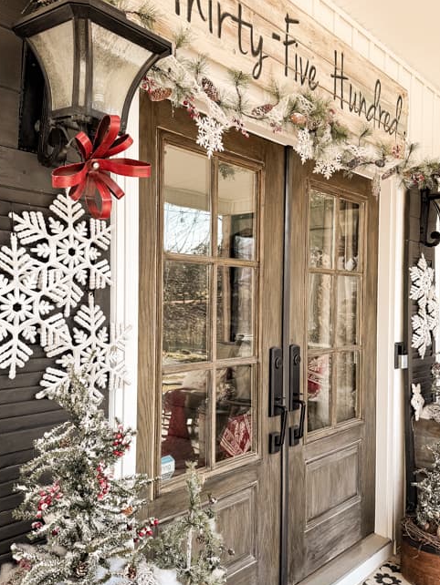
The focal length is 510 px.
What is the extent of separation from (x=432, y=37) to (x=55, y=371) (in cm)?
263

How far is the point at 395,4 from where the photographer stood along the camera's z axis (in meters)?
2.46

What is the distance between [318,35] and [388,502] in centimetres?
250

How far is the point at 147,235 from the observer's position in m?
1.72

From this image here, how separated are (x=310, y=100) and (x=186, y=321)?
41.1 inches

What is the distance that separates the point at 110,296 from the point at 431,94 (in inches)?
111

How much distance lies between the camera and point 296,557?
2.38 m

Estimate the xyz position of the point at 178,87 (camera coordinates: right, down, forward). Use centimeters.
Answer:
(-13, -64, 160)

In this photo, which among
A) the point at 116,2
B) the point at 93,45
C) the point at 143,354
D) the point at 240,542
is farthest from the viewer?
the point at 240,542

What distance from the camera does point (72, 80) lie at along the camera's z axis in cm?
111

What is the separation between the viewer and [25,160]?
128cm

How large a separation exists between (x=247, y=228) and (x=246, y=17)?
0.79 metres

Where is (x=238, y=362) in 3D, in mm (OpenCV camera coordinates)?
(77, 289, 2107)

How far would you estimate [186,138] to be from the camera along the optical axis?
190cm

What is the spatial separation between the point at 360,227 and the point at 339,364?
79 centimetres

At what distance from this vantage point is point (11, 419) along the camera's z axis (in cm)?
125

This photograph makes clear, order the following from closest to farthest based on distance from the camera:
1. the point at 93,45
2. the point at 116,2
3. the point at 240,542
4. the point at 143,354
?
the point at 93,45, the point at 116,2, the point at 143,354, the point at 240,542

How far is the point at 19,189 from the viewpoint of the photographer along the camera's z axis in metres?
1.27

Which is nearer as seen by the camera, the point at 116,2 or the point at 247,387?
the point at 116,2

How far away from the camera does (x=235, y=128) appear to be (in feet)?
6.33

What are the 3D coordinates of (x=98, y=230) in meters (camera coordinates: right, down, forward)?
(-0.34, -0.18, 1.44)

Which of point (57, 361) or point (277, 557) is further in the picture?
point (277, 557)

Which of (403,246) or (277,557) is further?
(403,246)
